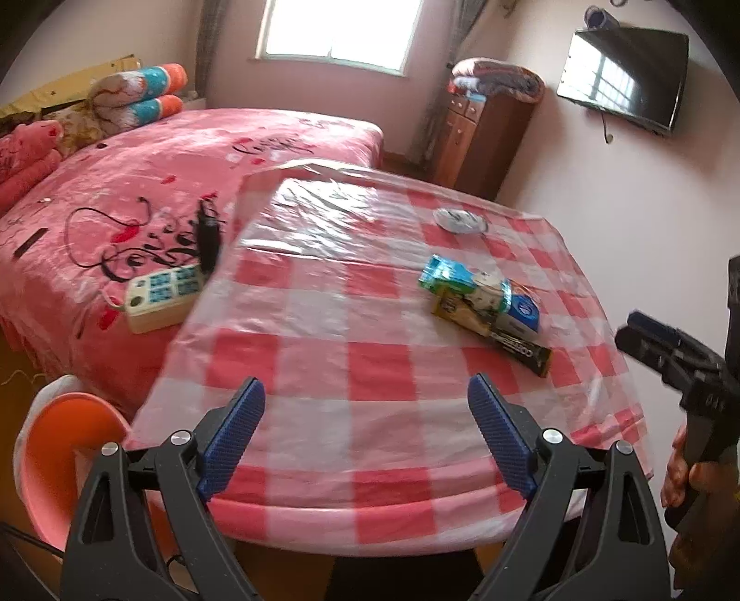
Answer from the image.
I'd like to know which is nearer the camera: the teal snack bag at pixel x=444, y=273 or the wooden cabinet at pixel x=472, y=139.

teal snack bag

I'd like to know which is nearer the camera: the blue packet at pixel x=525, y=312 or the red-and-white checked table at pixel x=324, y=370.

red-and-white checked table

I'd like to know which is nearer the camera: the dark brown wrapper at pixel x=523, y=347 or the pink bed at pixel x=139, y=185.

dark brown wrapper

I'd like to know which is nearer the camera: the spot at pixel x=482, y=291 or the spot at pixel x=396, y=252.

spot at pixel x=482, y=291

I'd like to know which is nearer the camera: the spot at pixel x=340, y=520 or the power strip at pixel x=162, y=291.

spot at pixel x=340, y=520

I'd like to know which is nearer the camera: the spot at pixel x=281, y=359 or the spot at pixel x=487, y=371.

spot at pixel x=281, y=359

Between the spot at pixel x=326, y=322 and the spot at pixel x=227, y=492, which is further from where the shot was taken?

spot at pixel x=326, y=322

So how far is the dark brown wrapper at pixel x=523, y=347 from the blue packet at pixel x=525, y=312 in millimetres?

46

